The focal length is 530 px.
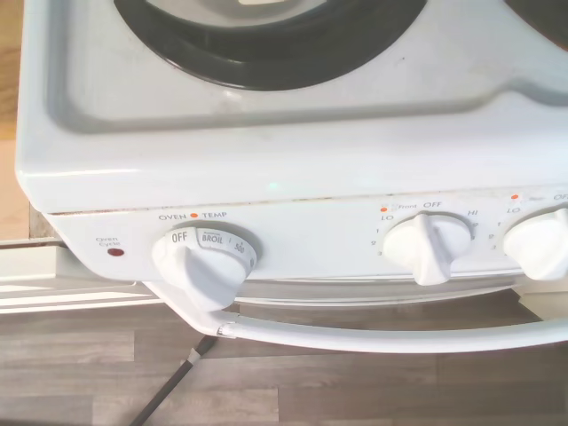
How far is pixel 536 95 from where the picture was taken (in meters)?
0.28

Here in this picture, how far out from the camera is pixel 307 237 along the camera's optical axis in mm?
316

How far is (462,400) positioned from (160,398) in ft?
2.08

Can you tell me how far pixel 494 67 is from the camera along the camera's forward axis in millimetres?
279

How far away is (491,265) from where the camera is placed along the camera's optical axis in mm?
353

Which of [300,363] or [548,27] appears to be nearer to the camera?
[548,27]

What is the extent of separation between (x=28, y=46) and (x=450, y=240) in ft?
0.82

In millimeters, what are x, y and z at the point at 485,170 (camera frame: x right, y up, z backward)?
(98, 23, -272)

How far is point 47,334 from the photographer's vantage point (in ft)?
3.89

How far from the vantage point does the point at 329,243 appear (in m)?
0.32

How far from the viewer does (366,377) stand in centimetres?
114.6

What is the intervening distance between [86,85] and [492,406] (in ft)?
3.63

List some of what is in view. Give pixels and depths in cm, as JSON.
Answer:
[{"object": "oven temperature knob", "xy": [201, 263], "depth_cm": 29.7}, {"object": "small red lamp", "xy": [115, 252], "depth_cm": 32.5}]

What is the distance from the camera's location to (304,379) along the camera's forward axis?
3.768 feet

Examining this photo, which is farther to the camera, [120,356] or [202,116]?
[120,356]

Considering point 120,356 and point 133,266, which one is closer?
point 133,266

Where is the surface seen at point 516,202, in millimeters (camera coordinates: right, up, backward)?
(124, 7, -295)

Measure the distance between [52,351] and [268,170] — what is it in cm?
108.9
